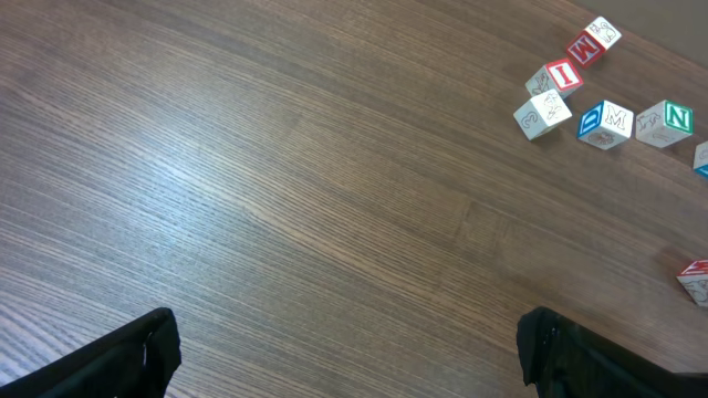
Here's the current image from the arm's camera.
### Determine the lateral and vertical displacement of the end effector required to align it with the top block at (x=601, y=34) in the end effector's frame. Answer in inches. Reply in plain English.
The alignment correction needed for the top block at (x=601, y=34) in the gripper's own frame is 9.7 inches right and 2.5 inches up.

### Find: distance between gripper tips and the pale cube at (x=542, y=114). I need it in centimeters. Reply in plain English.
The distance separating the pale cube at (x=542, y=114) from the fingertips is 29.7 centimeters.

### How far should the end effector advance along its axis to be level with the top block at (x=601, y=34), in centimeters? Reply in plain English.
Along the tool axis, the top block at (x=601, y=34) sits beyond the tool tip by 32.1 centimeters.

